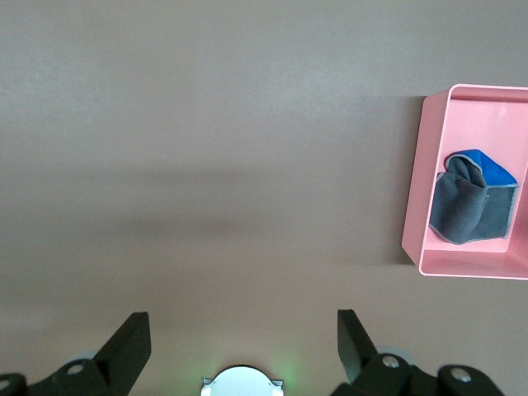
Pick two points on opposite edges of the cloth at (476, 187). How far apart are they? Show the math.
Physical span ≈ 17.5 cm
Edges: (464, 243), (484, 153)
Span in the image = √((484 − 464)² + (243 − 153)²) = 92 px
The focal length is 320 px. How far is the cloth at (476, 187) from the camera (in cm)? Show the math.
Distance = focal length × physical span ÷ span in the image = 320 × 17.5 ÷ 92 = 60.9 cm
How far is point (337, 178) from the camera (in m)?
0.623
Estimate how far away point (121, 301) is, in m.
0.686
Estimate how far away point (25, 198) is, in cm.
63.6
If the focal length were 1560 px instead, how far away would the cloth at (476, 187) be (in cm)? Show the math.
Distance = focal length × physical span ÷ span in the image = 1560 × 17.5 ÷ 92 = 296.7 cm
